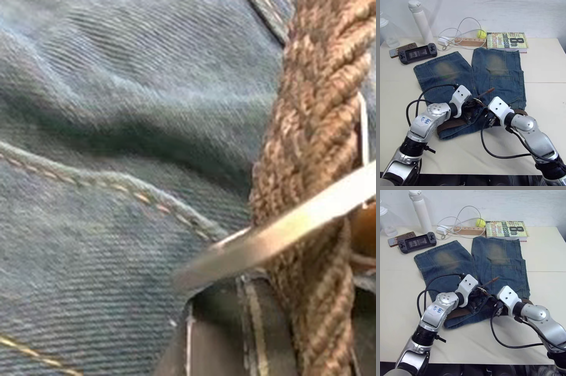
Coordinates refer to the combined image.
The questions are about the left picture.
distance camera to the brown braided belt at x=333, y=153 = 0.067 m
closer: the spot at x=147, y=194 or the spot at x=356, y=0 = the spot at x=356, y=0
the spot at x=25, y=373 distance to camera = 0.101 m
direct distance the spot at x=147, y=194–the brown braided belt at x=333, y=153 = 0.060 m
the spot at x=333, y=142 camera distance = 0.068 m
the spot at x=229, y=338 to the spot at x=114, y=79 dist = 0.084 m
